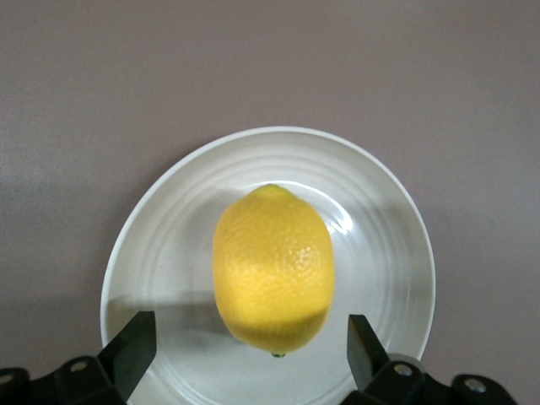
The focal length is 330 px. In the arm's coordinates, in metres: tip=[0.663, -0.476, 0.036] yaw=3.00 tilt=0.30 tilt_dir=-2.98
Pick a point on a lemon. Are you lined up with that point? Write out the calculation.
Lemon: pixel (272, 256)
Where the gripper would land: (252, 329)
Offset right in the image ≈ 0.003 m
Offset up in the image ≈ 0.041 m
Image right, in the arm's axes = (cos(yaw), sin(yaw)) = (cos(3.00), sin(3.00)) = (-0.990, 0.141)
Image up, in the arm's axes = (-sin(yaw), cos(yaw)) = (-0.141, -0.990)
Move = offset right × image right + offset up × image up = 0.003 × (-0.990, 0.141) + 0.041 × (-0.141, -0.990) = (-0.009, -0.040) m
New position = tip + move = (0.663, -0.476) + (-0.009, -0.040) = (0.654, -0.516) m
Length of the move = √((-0.009)² + (-0.040)²) = 0.041 m
Lined up (within 0.02 m)? 0.041 ≥ 0.02, so no
